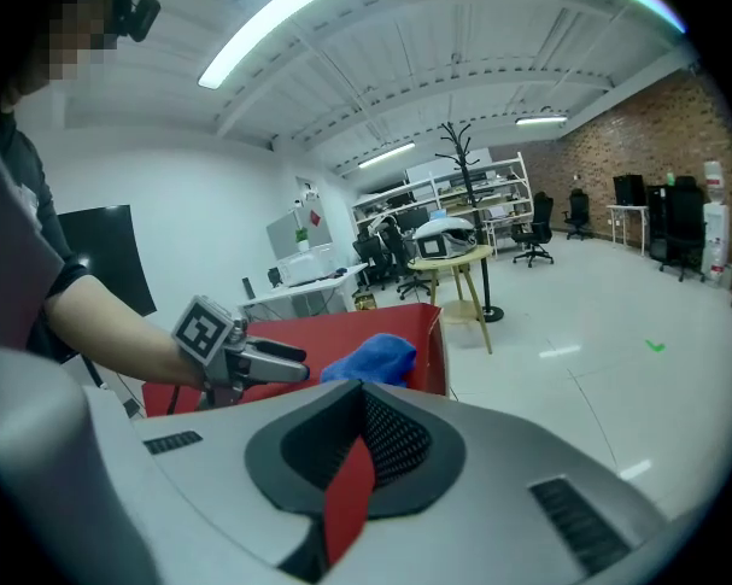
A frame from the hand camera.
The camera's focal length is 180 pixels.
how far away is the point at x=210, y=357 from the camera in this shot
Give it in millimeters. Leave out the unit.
174
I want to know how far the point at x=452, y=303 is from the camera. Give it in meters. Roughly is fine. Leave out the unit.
1.45
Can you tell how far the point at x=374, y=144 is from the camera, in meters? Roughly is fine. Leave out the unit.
3.20
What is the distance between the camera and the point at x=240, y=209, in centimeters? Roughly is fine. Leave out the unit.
167
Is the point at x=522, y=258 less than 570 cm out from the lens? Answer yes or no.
yes
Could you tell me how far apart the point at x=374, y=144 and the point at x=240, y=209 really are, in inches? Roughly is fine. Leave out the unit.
122
